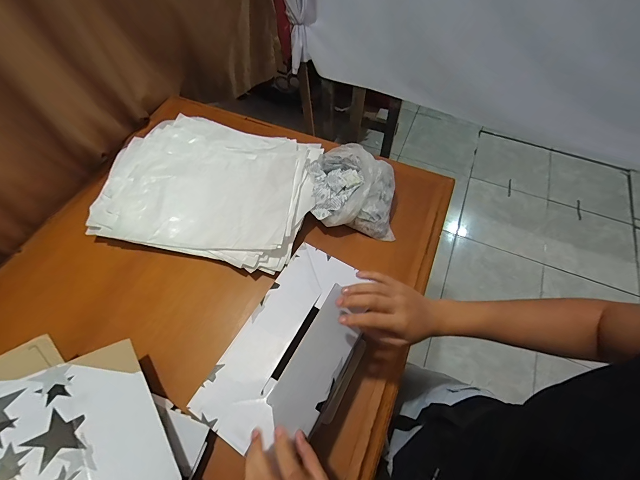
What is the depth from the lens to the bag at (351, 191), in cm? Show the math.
Opposite edges: (356, 143), (356, 230)
Physical size across the view: about 18.0 cm
Size in pixels = 230 - 143 = 87 px
Focal length: about 310 px
Depth = focal length * physical size / size in pixels = 310 * 18.0 / 87 = 64.1 cm
